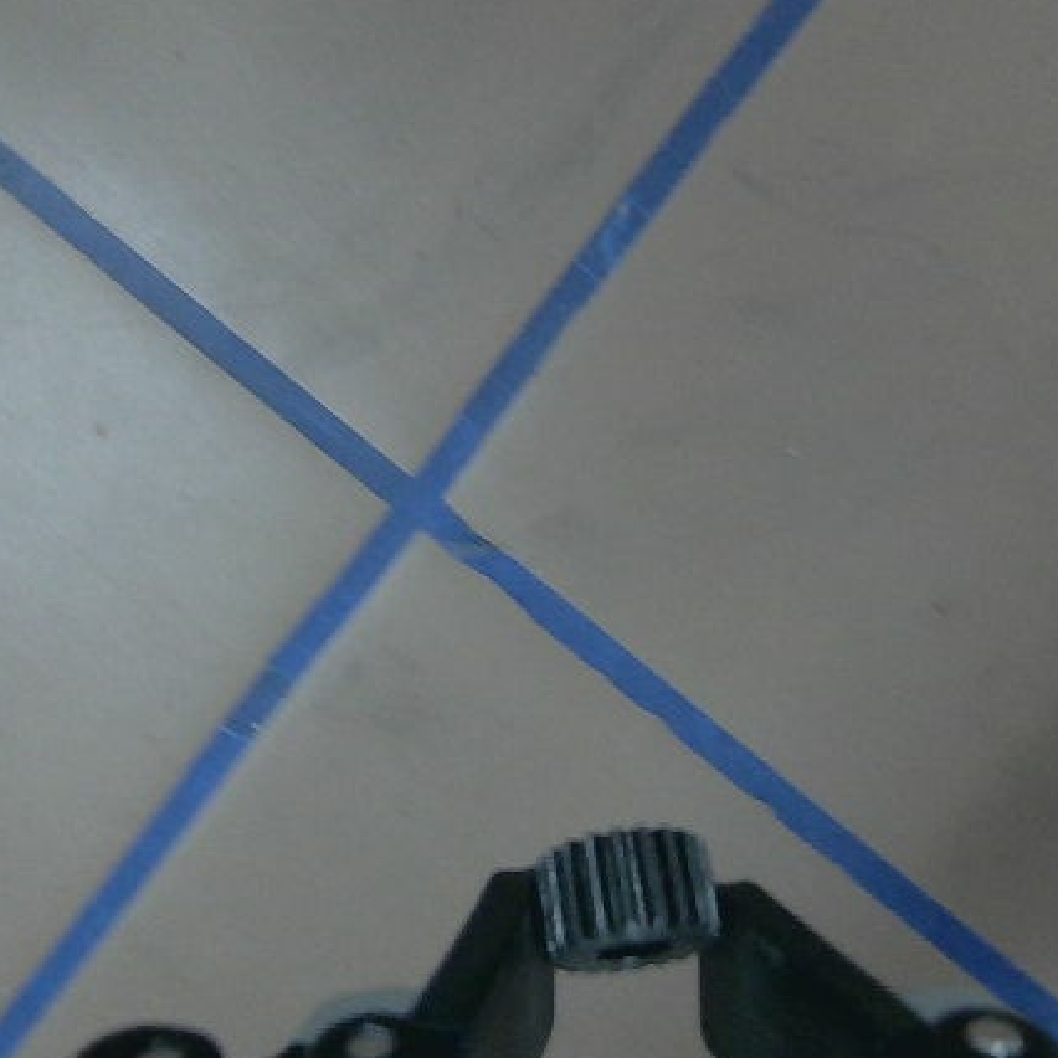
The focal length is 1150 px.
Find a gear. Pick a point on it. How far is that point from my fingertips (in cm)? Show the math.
Where the fingertips would meet: pixel (624, 938), depth ≈ 16.0 cm
Gear: pixel (627, 900), depth ≈ 13.6 cm
Ahead = object depth - fingertip depth = 13.6 - 16.0 = -2.4 cm
Right of the fingertips ≈ -0.2 cm
Down from the fingertips ≈ -1.3 cm
Distance = sqrt(ahead^2 + right^2 + down^2) = sqrt((-2.4)^2 + (-0.2)^2 + (-1.3)^2) = 2.7 cm
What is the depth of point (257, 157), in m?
0.310
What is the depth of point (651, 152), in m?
0.296
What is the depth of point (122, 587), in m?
0.330
